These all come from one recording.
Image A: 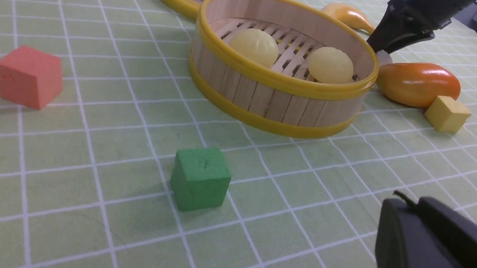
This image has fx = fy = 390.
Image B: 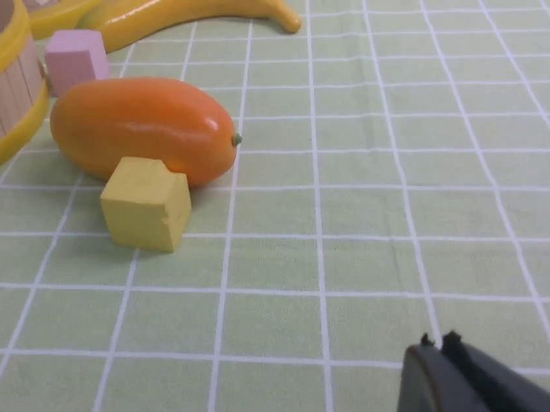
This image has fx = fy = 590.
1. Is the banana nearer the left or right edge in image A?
right
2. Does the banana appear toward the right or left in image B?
left
